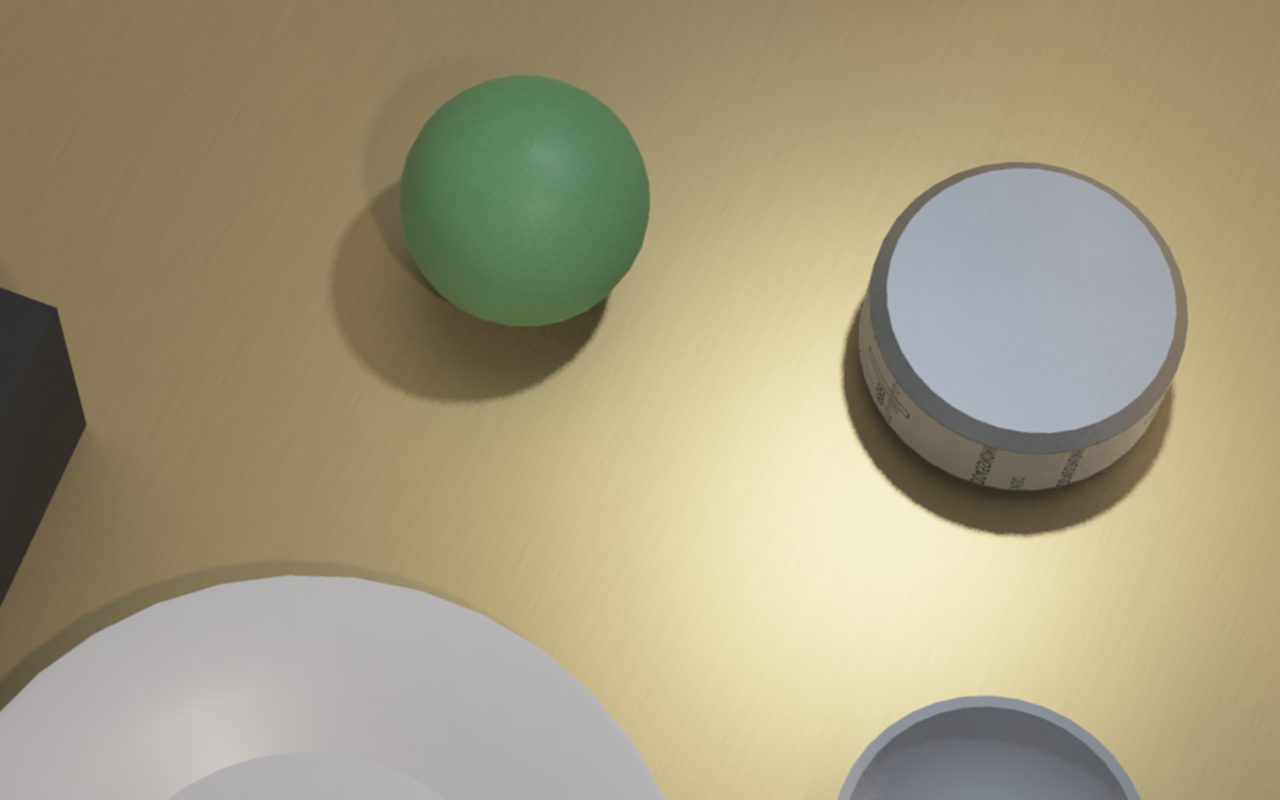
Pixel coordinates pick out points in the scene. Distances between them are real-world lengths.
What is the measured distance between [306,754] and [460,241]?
0.451 feet

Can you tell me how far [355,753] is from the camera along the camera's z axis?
86.5 cm

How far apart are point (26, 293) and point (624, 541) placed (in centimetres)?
17.6

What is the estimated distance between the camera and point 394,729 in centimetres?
86.4

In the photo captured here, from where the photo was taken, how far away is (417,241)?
2.894 feet

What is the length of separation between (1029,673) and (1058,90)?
0.573 ft

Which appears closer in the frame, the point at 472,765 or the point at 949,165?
the point at 472,765

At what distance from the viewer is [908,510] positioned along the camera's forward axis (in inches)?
35.58

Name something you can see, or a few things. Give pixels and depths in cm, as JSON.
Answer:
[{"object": "ball", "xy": [524, 200], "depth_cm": 86.3}]

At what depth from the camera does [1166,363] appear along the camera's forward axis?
2.910 ft

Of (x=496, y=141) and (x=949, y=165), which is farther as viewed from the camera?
(x=949, y=165)

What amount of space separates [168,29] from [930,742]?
29.4 centimetres

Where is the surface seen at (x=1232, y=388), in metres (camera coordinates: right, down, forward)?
(0.162, -0.003, 0.923)

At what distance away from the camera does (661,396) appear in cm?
91.3

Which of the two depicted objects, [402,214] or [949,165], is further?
[949,165]

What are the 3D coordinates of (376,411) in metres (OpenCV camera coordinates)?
(-0.071, 0.003, 0.907)

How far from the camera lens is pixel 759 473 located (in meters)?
0.906

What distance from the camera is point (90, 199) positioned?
3.042 ft
